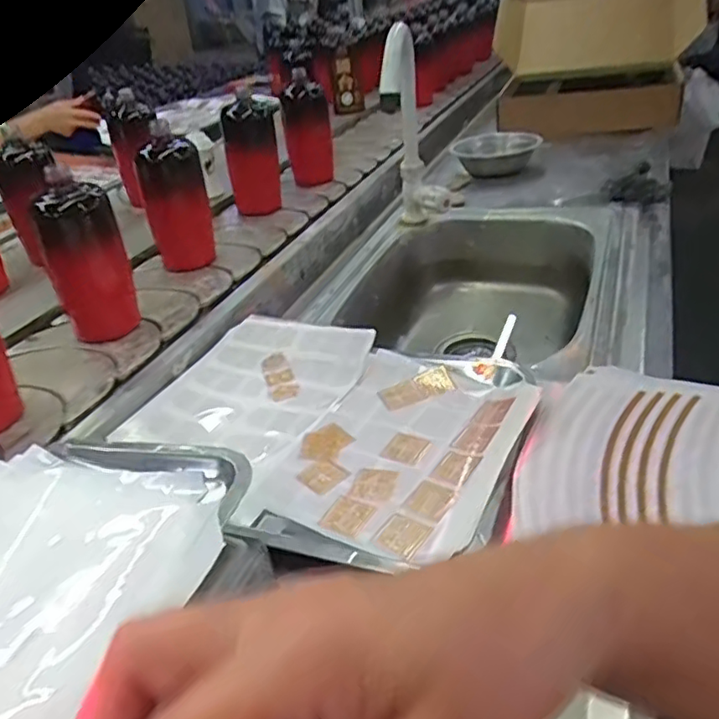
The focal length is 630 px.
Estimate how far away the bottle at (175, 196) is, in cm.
84.7
